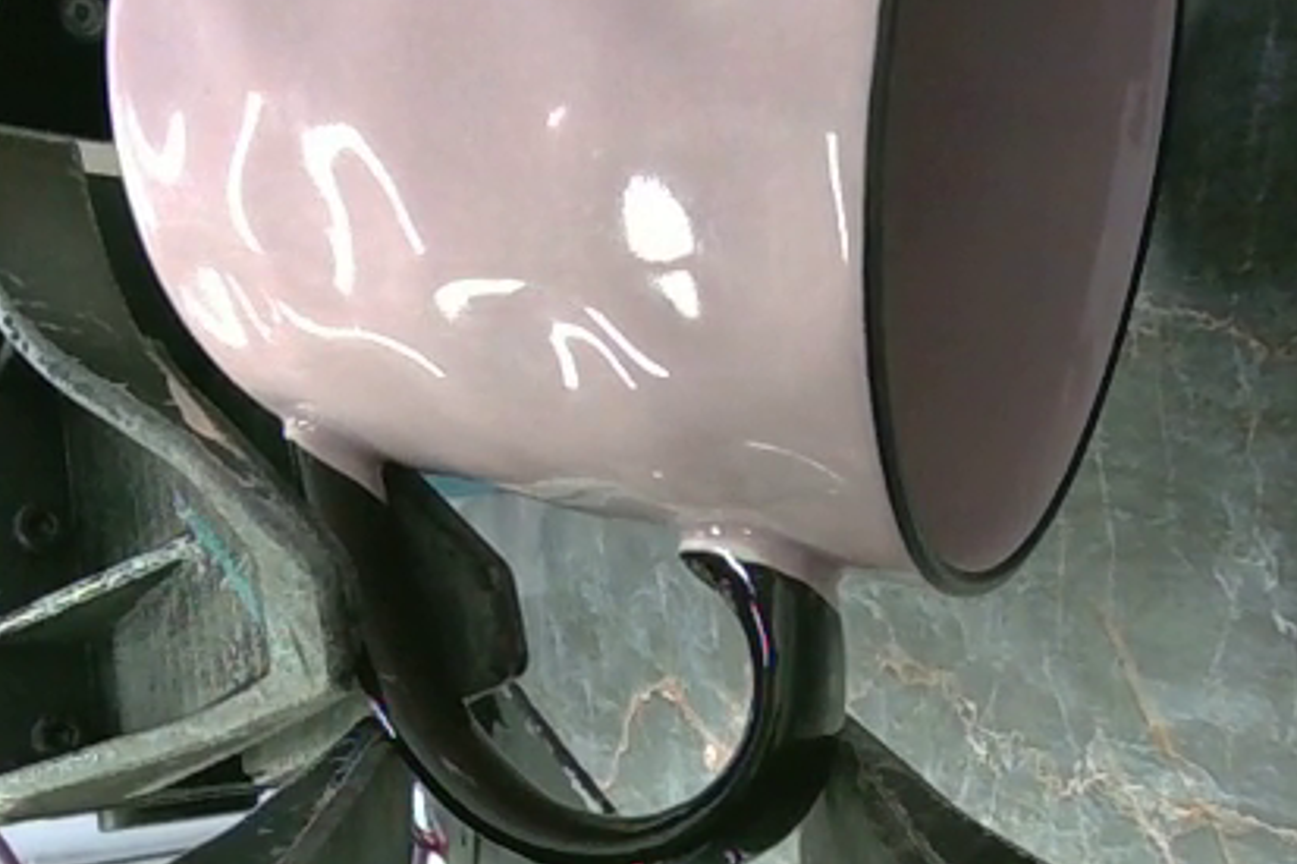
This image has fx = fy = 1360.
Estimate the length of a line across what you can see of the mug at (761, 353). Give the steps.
Real span ≈ 9.1 cm
Endpoints: (208, 353), (1113, 353)
Span in pixels = 1113 − 208 = 905 px
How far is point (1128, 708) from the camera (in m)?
0.176
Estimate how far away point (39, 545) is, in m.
0.189
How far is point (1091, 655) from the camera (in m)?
0.181
